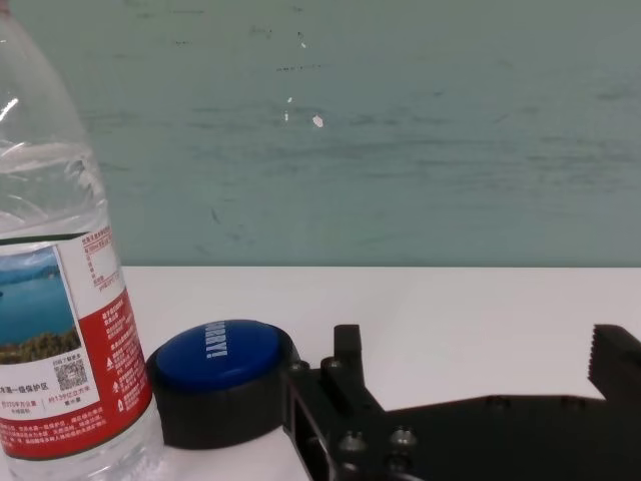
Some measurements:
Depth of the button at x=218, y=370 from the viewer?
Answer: 29.4 centimeters
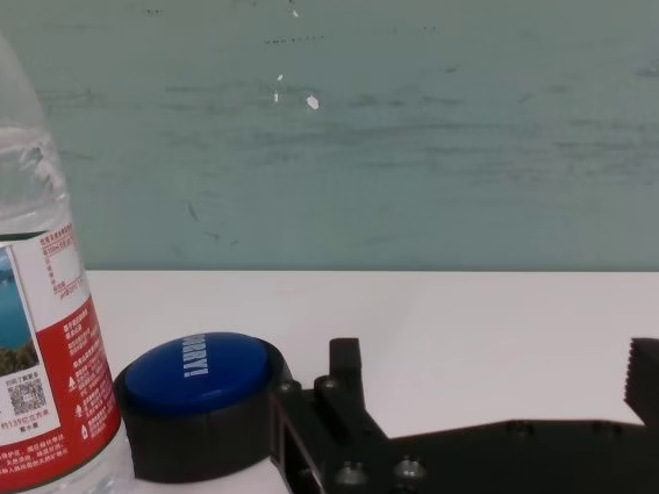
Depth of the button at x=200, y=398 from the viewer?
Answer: 29.0 centimeters
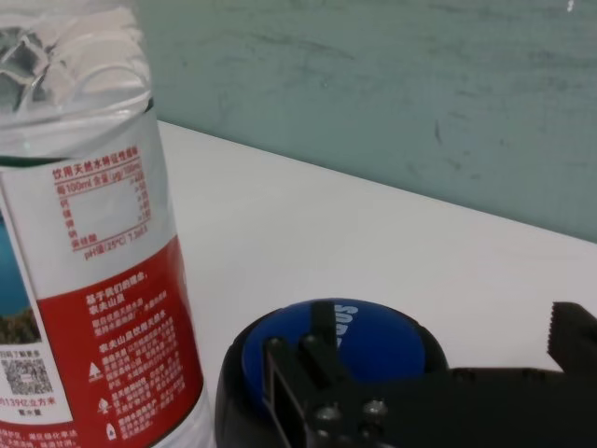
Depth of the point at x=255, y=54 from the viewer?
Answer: 50.9 centimeters
